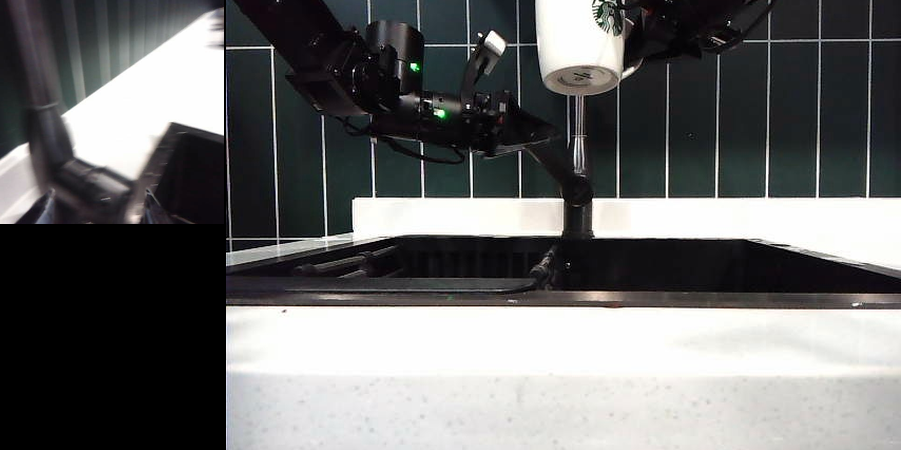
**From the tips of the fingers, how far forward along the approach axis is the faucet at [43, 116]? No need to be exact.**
approximately 68 mm

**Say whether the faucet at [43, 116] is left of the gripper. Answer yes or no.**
yes

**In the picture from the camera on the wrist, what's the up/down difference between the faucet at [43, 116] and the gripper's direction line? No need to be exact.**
up: 2 mm

